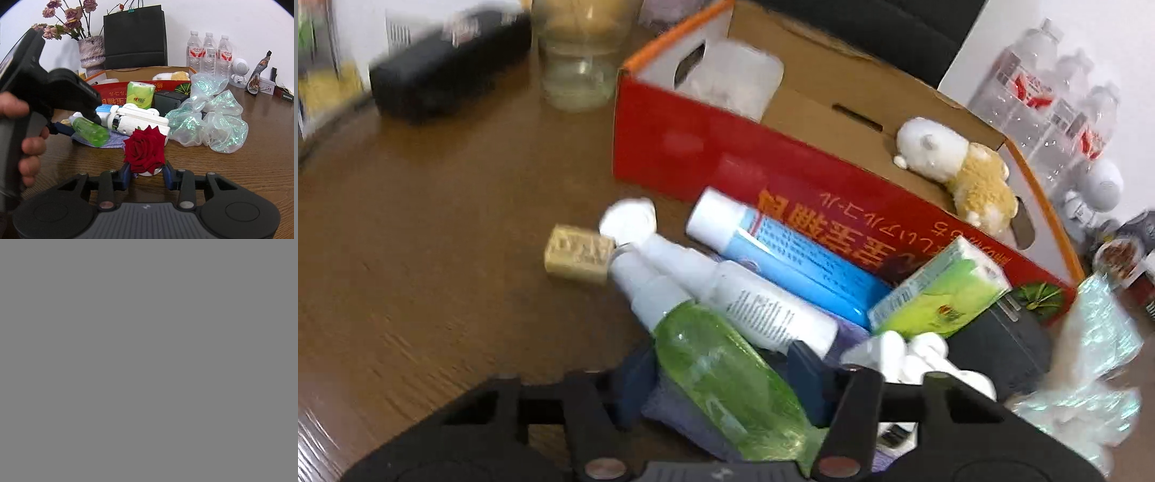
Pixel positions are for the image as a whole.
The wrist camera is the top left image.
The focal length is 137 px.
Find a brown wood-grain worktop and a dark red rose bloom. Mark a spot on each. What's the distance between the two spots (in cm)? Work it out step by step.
Brown wood-grain worktop: pixel (229, 174), depth: about 15.1 cm
Dark red rose bloom: pixel (144, 148), depth: about 12.4 cm
Offset in the image plane: about 11.9 cm
Depth offset = 15.1 - 12.4 = 2.7 cm
Distance = sqrt(offset in the image plane^2 + depth offset^2) = sqrt(11.9^2 + 2.7^2) = 12.2 cm
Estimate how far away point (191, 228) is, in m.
0.041
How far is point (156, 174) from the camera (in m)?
0.167
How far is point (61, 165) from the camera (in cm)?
18.6
